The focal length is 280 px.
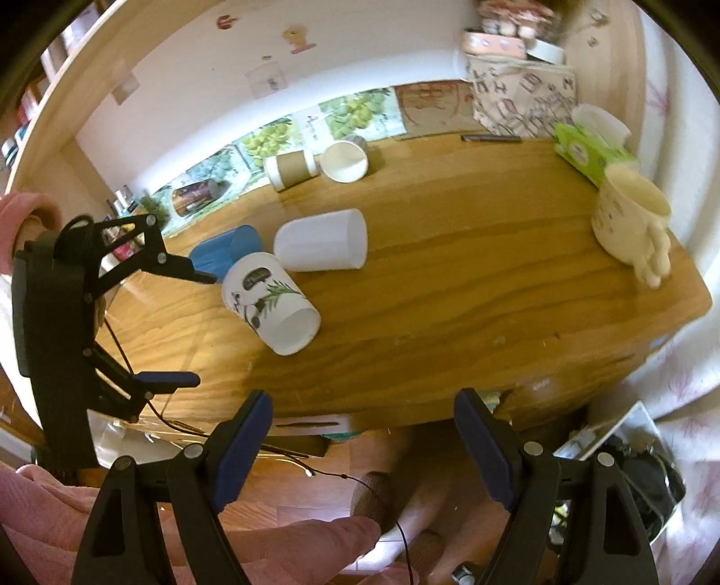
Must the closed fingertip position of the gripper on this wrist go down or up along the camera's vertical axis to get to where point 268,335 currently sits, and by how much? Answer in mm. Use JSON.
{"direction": "up", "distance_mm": 22}

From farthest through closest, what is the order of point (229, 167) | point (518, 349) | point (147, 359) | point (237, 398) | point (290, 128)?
1. point (229, 167)
2. point (290, 128)
3. point (147, 359)
4. point (237, 398)
5. point (518, 349)

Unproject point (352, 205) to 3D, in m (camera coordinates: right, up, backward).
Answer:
(-0.017, 0.154, -0.360)

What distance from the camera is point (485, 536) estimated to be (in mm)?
608

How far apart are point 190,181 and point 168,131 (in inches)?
6.11

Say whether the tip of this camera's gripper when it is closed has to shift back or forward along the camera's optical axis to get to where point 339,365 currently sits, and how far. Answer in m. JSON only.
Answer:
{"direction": "forward", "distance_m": 0.108}

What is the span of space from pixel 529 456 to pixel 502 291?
7.58 inches

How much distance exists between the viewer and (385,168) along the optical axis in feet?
1.304

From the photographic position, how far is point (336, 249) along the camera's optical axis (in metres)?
0.255

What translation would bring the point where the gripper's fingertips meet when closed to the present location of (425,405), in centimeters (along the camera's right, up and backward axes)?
(4.8, -3.5, -8.4)

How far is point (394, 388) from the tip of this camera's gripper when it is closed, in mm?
89

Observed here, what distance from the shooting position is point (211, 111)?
15.84 inches

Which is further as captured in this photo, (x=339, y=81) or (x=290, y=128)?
(x=290, y=128)

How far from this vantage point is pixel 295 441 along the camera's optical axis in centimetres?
73.0

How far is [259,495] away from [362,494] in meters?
0.428

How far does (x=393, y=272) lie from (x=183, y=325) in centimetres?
29.4

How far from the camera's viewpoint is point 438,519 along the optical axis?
679 millimetres

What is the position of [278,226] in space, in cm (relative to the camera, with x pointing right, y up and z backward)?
(-12.8, 13.6, -38.4)

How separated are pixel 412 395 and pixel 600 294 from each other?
0.688ft

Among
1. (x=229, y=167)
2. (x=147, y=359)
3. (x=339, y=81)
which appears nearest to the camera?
(x=147, y=359)

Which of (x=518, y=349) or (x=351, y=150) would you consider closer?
(x=518, y=349)

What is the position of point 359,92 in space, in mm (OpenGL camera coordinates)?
(-10, 447, -419)

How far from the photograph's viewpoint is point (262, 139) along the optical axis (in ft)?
1.597

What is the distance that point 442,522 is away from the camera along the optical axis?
67.1cm

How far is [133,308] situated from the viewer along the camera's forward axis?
1.379 ft

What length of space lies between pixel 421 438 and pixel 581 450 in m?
0.530
